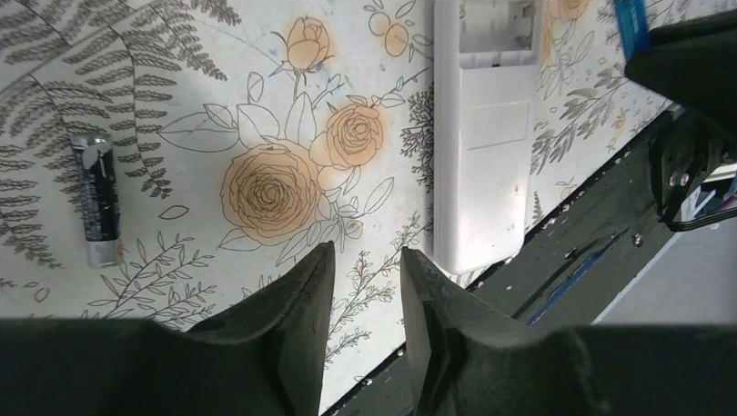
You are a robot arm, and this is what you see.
Operator: Quick one: point (639, 173) or the dark battery at (98, 202), which is farther out from the camera?
Robot: point (639, 173)
Operator: Quick one: depth of point (365, 213) (cm)?
Robot: 17.7
Operator: If you measured from the camera, would the remote at (486, 141) or point (297, 376) be closer?
Robot: point (297, 376)
Operator: Which has more distance from the camera: point (606, 232) or point (408, 403)?
Robot: point (606, 232)
Operator: Camera-to-point (354, 50) range (cm)?
Robot: 15.3
Operator: what is distance of point (526, 242) to the camera
Give it in cm.
Robot: 24.3
Operator: For the log: distance between the remote at (486, 141) and point (297, 376) (cm)?
Robot: 13.5
Operator: Please give distance of point (606, 232) from the dark battery at (98, 202). Give it in cm.
Robot: 30.6
